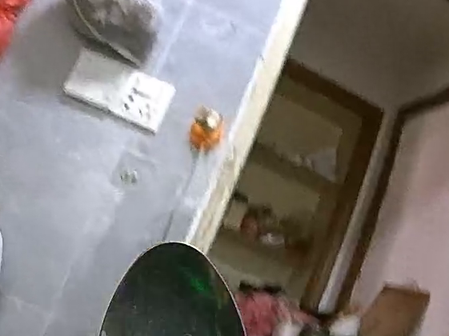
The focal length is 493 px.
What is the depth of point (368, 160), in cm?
217.2
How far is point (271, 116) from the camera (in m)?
2.26
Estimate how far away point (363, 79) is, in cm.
217.0
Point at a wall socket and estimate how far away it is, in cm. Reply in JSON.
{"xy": [121, 98], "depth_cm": 79.4}
